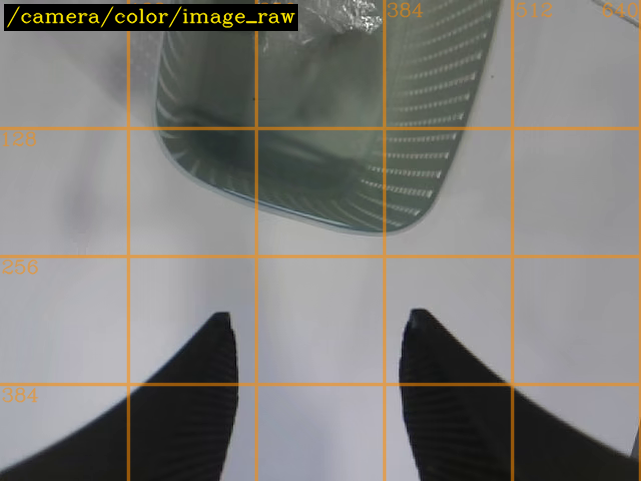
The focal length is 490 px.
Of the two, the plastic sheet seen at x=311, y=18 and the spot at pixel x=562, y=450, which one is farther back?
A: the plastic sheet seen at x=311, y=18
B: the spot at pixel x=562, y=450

A

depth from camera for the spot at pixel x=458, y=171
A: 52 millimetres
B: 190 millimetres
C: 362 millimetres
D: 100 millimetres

C

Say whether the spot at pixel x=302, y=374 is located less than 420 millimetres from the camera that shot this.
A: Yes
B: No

A

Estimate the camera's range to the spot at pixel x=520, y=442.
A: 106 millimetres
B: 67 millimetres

B

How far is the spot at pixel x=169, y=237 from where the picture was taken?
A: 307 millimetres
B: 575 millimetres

A

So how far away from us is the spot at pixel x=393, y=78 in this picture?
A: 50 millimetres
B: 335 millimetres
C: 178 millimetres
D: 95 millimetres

B

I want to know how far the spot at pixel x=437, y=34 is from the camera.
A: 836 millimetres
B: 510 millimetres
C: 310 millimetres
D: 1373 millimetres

C

